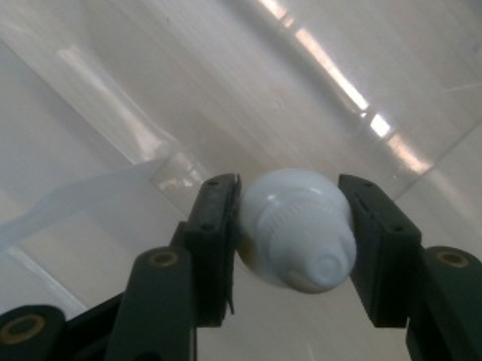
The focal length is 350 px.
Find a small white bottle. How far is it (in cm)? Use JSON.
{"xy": [298, 247], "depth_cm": 7.3}
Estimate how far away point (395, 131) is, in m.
0.163
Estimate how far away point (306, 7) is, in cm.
15.4
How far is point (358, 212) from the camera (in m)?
0.088
